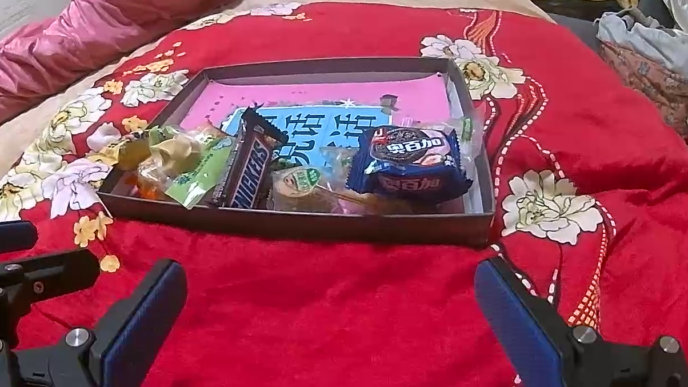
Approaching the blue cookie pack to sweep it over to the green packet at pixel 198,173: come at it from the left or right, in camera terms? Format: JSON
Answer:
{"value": "right"}
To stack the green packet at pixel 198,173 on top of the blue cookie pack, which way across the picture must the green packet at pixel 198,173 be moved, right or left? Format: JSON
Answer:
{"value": "right"}
